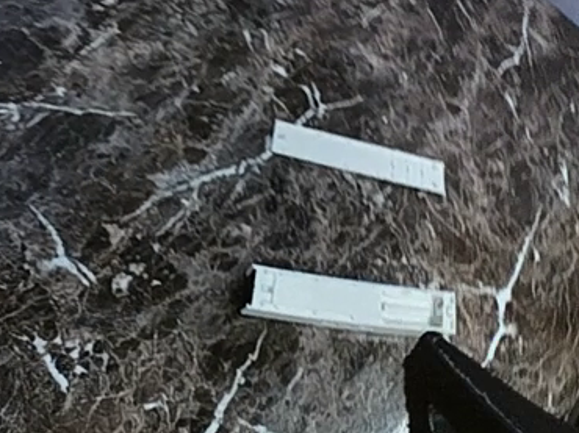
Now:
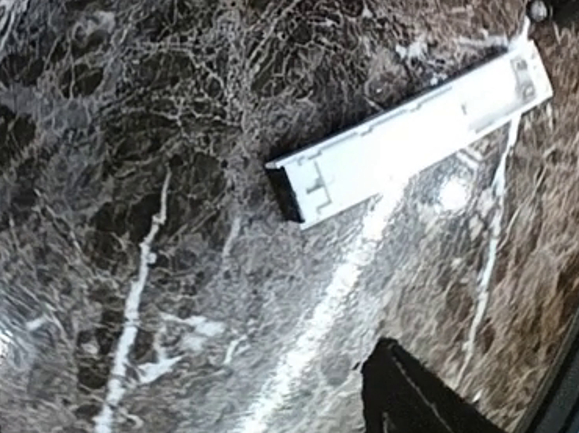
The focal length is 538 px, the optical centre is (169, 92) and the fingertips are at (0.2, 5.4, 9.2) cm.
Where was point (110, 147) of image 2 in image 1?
[232, 306]
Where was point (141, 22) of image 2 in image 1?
[267, 237]
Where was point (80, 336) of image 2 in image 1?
[179, 422]
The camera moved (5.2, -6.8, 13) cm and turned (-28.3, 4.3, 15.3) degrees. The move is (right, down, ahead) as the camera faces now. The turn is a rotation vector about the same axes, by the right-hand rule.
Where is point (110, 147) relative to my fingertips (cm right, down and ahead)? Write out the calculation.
Same point in image 1: (232, 306)
Lens distortion: too large to triangulate
Depth by eye ≈ 22.6 cm
Right of the camera = (x - centre x) × depth / focal length = (110 - 169) × 22.6 / 538 = -2.5 cm
Down from the camera = (y - centre y) × depth / focal length = (147 - 92) × 22.6 / 538 = 2.3 cm
From the fingertips = (right, down, depth) - fingertips = (-2.5, 2.3, 22.6) - (0.2, 5.4, 9.2) = (-2.7, -3.1, 13.4) cm
Would the fingertips close on that exact spot? no
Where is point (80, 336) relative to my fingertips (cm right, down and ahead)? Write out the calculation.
Same point in image 1: (179, 422)
Lens distortion: too large to triangulate
Depth by eye ≈ 21.3 cm
Right of the camera ≈ -3.8 cm
Down from the camera ≈ 10.5 cm
From the fingertips = (right, down, depth) - fingertips = (-3.8, 10.5, 21.3) - (0.2, 5.4, 9.2) = (-4.0, 5.1, 12.1) cm
Would the fingertips close on that exact spot? no
